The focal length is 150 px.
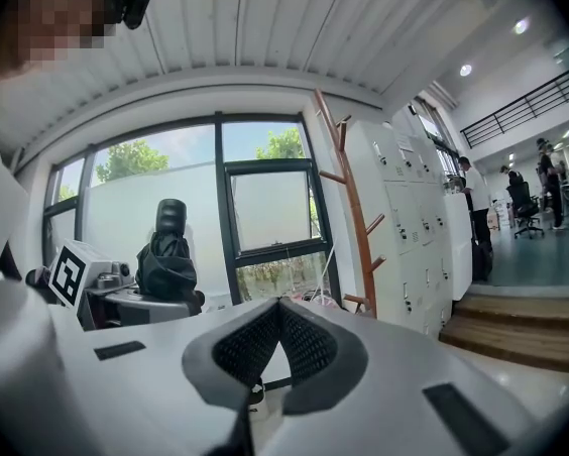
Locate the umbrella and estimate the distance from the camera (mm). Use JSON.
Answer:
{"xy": [166, 255], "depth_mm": 147}

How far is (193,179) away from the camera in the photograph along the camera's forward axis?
1.203 m

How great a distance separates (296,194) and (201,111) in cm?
131.9

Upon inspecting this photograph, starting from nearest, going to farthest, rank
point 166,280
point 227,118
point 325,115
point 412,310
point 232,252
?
1. point 166,280
2. point 325,115
3. point 412,310
4. point 232,252
5. point 227,118

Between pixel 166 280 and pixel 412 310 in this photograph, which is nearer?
pixel 166 280

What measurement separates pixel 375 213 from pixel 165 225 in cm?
100.5

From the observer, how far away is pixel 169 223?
0.166 metres

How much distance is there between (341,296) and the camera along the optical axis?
52.83 inches

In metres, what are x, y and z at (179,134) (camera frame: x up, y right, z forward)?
(0.942, -1.070, 1.200)

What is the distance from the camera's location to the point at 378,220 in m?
0.438

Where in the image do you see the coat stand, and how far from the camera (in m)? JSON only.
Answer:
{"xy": [354, 204], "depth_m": 0.439}

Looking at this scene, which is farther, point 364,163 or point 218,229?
point 218,229

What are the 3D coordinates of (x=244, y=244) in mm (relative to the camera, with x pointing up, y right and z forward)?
(-161, -381, 1425)

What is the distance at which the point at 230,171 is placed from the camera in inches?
48.66

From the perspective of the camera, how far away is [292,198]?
153.7 cm

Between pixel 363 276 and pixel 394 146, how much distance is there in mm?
1018

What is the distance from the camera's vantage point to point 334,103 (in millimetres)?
1370

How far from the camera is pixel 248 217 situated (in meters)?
1.404

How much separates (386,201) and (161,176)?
1.798 metres
